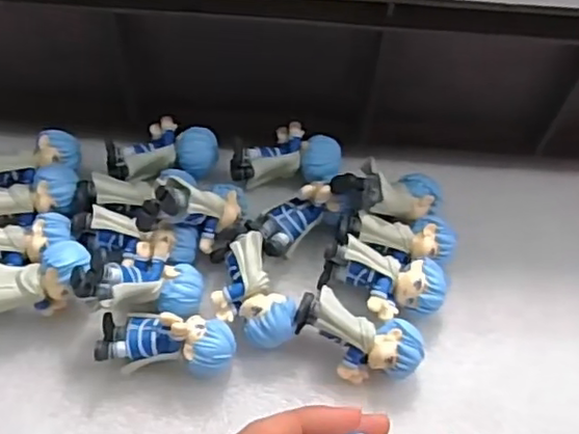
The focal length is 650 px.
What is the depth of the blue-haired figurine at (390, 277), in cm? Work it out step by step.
Opposite edges: (324, 263), (445, 299)
True span ≈ 6.5 cm
Span in pixels = √((445 − 324)² + (299 − 263)²) = 126 px
Distance = focal length × true span ÷ span in pixels = 650 × 6.5 ÷ 126 = 33.5 cm
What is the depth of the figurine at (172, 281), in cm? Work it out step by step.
Opposite edges: (102, 274), (203, 293)
True span ≈ 5.0 cm
Span in pixels = √((203 − 102)² + (293 − 274)²) = 103 px
Distance = focal length × true span ÷ span in pixels = 650 × 5.0 ÷ 103 = 31.6 cm
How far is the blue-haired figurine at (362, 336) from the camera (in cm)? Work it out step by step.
Opposite edges: (307, 305), (424, 356)
True span ≈ 6.2 cm
Span in pixels = √((424 − 307)² + (356 − 305)²) = 128 px
Distance = focal length × true span ÷ span in pixels = 650 × 6.2 ÷ 128 = 31.5 cm
